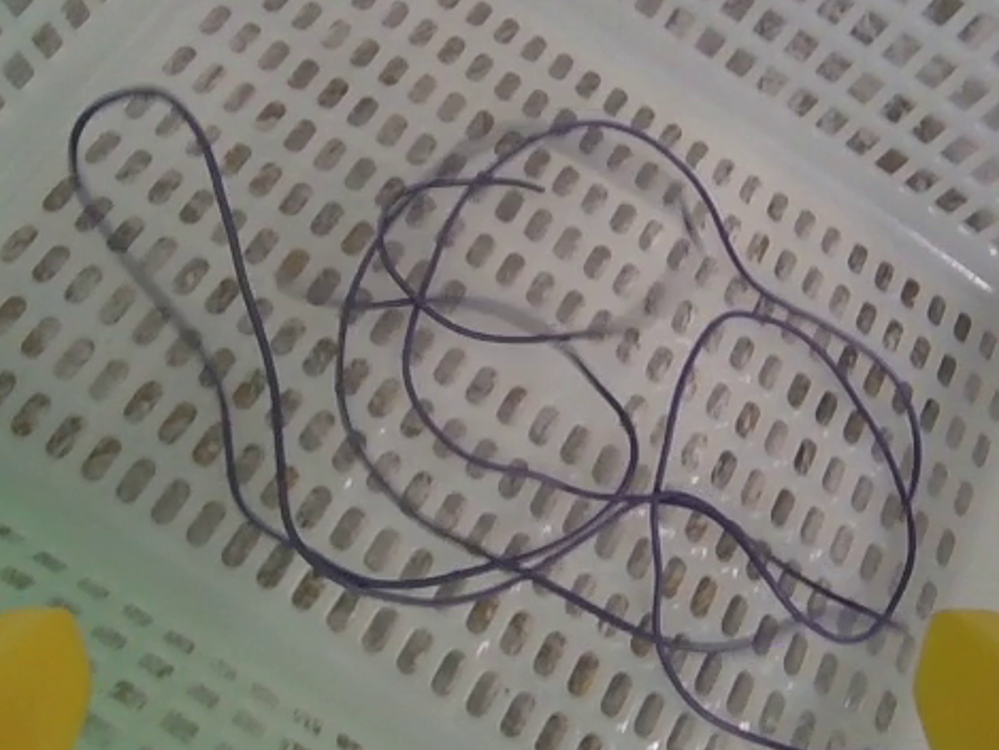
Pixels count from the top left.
The white basket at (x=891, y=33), left of the hand or right of it?
Right.

Check the wrist cam and decide if the hand goes up or down to aim at the white basket.
Up.

Advance the TCP 40 cm along its approach direction: would it remain short of the white basket?
No.

